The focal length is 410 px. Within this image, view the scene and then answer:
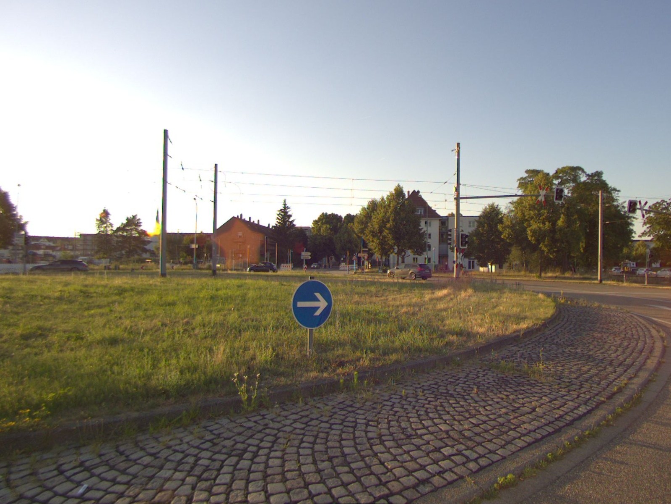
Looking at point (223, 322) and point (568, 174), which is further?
point (568, 174)

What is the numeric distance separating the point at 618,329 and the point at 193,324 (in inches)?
324

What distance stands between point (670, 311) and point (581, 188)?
1638 inches

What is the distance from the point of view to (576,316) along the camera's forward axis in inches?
390

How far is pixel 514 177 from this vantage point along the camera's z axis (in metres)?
53.8

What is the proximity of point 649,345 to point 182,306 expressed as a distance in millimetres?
8914

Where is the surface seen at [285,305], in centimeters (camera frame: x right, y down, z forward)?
(-60, 62, 500)

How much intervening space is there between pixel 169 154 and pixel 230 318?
21773 millimetres

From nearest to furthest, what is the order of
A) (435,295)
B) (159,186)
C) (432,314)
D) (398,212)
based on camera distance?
(432,314)
(435,295)
(159,186)
(398,212)

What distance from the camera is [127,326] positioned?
21.7 ft

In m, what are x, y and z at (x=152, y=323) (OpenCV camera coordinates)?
(-3.02, 1.14, 7.04)

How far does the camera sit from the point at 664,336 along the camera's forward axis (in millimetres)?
7994

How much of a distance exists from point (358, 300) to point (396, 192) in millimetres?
48947

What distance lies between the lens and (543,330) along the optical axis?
778 cm

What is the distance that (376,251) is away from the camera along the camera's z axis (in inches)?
2445

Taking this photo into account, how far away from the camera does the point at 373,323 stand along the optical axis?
7.36m

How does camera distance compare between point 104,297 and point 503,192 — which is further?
point 503,192

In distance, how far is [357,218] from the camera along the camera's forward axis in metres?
70.2

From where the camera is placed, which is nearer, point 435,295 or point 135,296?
point 135,296

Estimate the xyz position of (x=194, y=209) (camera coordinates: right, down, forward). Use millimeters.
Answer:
(-20833, -6018, 62716)

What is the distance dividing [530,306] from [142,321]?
9.34 meters

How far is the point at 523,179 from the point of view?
52.1 m

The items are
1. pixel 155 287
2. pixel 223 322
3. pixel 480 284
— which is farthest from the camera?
pixel 480 284
